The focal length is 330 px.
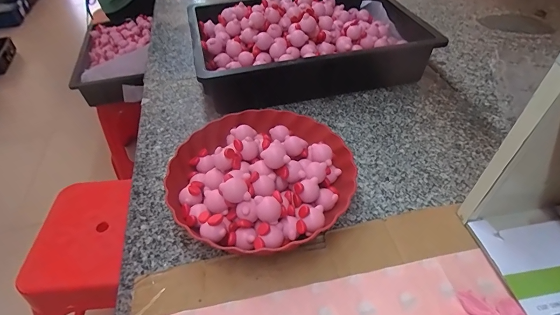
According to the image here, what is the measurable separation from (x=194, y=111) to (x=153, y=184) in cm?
17.6

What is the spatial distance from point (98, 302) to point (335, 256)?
0.53 meters

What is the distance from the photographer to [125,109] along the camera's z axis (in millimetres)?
1090

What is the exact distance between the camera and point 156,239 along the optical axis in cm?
41.1

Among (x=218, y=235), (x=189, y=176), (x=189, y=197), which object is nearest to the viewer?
(x=218, y=235)

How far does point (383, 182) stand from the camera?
473 millimetres

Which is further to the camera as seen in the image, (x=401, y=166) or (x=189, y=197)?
(x=401, y=166)

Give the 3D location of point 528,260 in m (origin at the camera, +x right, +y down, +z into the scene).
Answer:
(0.276, 0.114, 0.365)

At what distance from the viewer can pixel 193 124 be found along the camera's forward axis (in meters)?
0.57

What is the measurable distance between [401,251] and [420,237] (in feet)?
0.11

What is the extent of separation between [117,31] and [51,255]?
2.453 ft

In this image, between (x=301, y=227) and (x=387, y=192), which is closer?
(x=301, y=227)

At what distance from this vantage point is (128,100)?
1035 mm

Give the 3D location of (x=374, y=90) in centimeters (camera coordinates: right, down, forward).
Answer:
(18.1, -12.7, 62.7)

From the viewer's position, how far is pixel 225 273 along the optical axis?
0.38m

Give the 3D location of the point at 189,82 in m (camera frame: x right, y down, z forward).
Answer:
(-0.184, -0.153, 0.669)

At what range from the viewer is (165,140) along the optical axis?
54.2 cm

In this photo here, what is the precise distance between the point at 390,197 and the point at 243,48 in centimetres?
36.0

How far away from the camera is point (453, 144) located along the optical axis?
1.714ft

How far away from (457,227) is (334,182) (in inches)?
6.37

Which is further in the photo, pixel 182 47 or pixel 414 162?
pixel 182 47

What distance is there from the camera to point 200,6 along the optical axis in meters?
0.72

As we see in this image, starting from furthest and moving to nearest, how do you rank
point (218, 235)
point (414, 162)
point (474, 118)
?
point (474, 118), point (414, 162), point (218, 235)
